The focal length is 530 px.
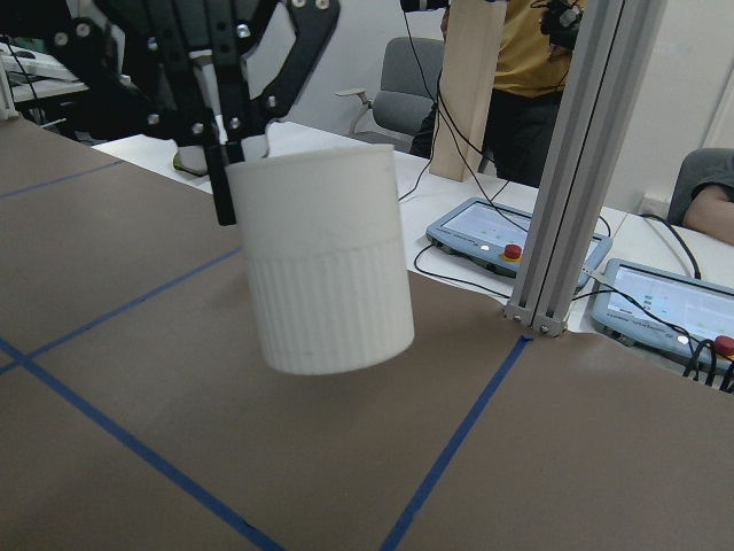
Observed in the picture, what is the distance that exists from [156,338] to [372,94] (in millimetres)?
2506

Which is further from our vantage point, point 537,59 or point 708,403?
point 537,59

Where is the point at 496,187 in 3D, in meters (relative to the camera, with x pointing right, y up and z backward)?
(0.307, 0.207, -1.278)

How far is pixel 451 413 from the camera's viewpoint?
0.503m

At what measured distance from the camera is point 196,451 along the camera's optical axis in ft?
1.468

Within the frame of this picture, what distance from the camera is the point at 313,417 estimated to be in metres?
0.489

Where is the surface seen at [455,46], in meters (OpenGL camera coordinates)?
(0.193, 0.502, -1.171)

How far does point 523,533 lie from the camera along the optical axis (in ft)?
1.326

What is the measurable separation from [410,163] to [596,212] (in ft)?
2.919

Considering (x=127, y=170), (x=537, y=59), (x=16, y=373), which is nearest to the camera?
(x=16, y=373)

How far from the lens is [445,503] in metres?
0.421

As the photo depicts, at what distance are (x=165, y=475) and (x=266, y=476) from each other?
0.080 metres

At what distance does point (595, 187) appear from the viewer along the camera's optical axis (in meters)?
0.517

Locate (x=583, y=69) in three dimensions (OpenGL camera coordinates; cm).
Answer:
(19.4, 18.4, -47.8)

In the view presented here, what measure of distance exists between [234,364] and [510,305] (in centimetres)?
31.9

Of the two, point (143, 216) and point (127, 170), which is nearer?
point (143, 216)

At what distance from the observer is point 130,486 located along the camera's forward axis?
0.415 meters

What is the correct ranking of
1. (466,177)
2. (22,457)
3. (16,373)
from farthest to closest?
1. (466,177)
2. (16,373)
3. (22,457)

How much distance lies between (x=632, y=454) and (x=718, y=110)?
2088mm

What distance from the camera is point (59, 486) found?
0.410 metres

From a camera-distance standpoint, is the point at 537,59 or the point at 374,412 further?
the point at 537,59

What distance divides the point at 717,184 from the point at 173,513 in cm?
122.6

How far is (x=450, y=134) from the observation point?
49.73 inches
